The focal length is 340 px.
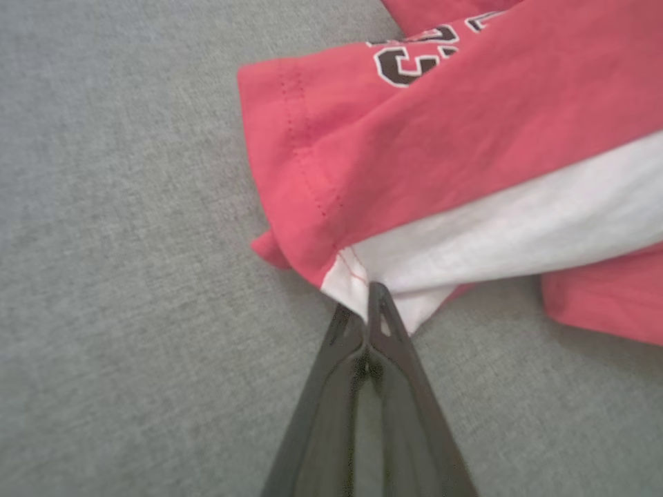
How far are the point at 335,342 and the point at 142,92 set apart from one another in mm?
110

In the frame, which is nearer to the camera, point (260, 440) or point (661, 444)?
point (260, 440)

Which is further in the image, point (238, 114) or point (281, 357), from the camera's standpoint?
point (238, 114)

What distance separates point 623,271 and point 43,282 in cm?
17.5

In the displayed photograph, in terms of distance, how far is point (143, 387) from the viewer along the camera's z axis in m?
0.086

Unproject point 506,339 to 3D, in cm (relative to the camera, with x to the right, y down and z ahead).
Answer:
(6.1, 3.2, 11.1)

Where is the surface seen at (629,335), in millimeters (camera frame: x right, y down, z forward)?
(100, 29, 101)

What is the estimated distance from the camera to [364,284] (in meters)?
0.095

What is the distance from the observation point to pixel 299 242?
90 millimetres

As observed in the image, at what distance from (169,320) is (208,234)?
2.7 cm

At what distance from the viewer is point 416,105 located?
91 mm

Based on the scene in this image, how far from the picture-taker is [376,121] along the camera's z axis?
9.1cm

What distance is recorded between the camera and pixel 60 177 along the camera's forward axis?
0.343 feet

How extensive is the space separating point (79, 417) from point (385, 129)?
10.4 cm

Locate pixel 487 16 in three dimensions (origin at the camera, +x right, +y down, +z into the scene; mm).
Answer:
(55, -83, 116)

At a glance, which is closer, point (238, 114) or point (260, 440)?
point (260, 440)

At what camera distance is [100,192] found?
0.105 metres

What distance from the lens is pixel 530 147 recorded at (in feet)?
0.307

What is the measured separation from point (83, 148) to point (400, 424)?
120mm

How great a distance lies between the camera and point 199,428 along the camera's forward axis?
0.279ft

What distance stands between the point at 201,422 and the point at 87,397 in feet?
0.089
